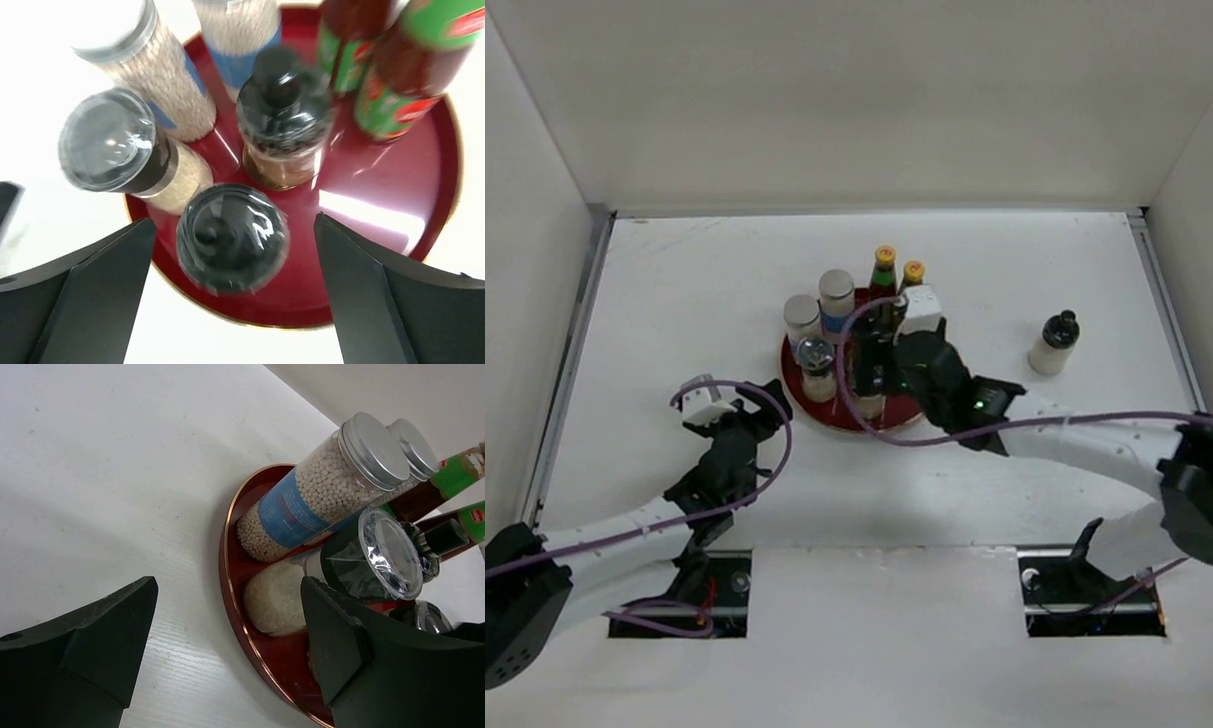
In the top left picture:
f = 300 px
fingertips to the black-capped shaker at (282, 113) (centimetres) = 6.7
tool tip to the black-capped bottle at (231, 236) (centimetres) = 1.4
